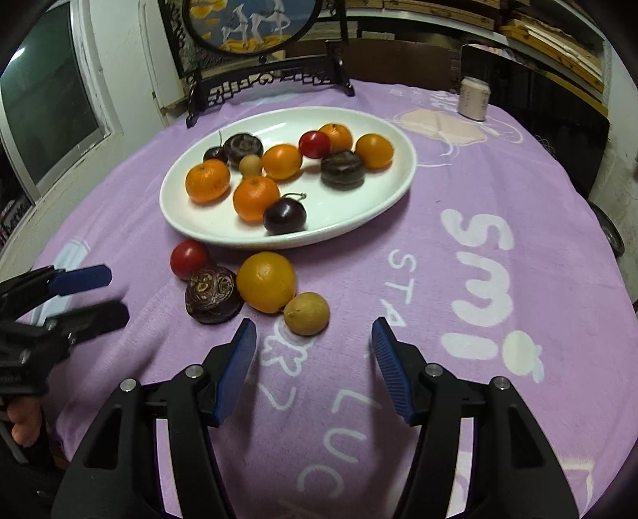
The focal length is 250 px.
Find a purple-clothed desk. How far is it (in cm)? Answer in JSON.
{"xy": [498, 191], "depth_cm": 20.7}
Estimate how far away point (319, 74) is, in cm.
46.9
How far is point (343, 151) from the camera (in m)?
0.210
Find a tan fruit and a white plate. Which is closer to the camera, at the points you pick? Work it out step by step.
Tan fruit: at (307, 313), depth ≈ 12.7 cm
White plate: at (383, 208), depth ≈ 15.3 cm
Depths: 12.7 < 15.3
Closer to the camera: tan fruit
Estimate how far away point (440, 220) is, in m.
0.189
